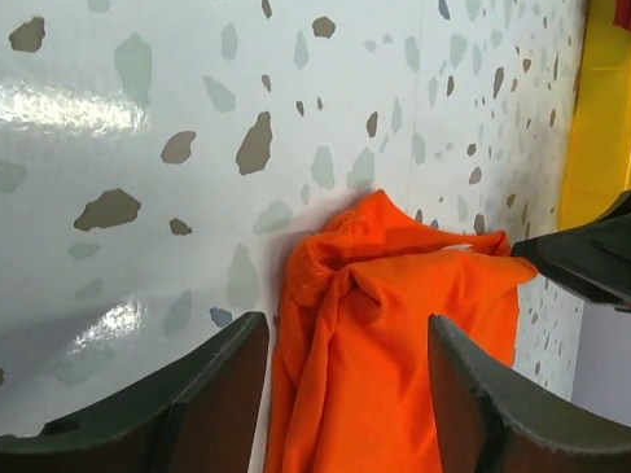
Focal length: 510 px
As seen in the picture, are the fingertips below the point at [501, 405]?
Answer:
no
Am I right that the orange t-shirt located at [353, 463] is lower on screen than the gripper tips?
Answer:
yes
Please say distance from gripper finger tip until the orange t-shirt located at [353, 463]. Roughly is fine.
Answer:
11 cm
